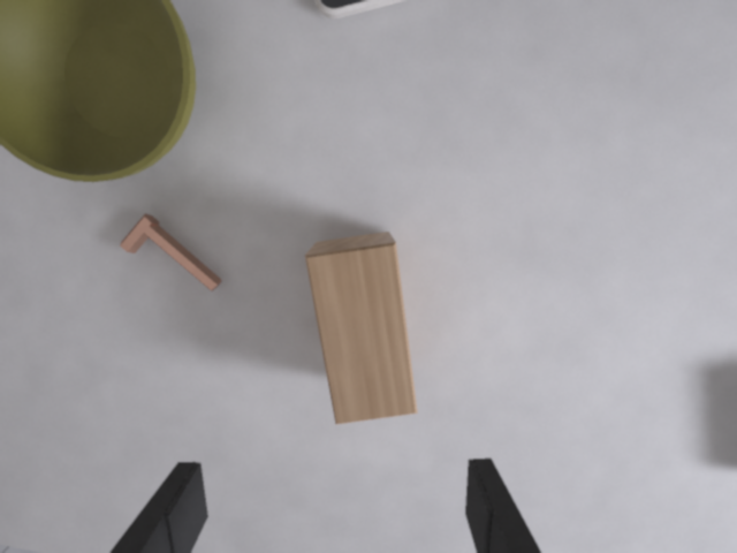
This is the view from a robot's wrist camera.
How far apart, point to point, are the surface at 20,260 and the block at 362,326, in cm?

20.9

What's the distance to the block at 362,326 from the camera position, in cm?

18.5

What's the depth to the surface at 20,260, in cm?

22.5

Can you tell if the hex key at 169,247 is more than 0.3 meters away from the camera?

no

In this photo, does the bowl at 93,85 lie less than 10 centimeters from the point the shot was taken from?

no

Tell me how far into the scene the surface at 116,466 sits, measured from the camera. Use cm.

25.7

